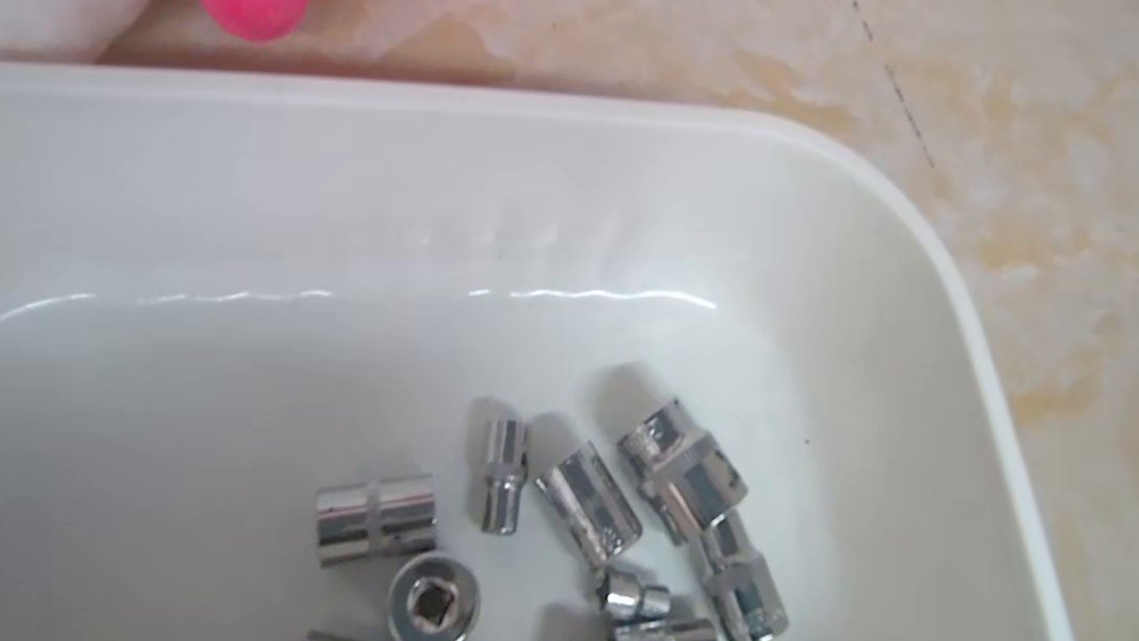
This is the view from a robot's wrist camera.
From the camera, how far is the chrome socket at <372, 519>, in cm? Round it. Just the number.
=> 16
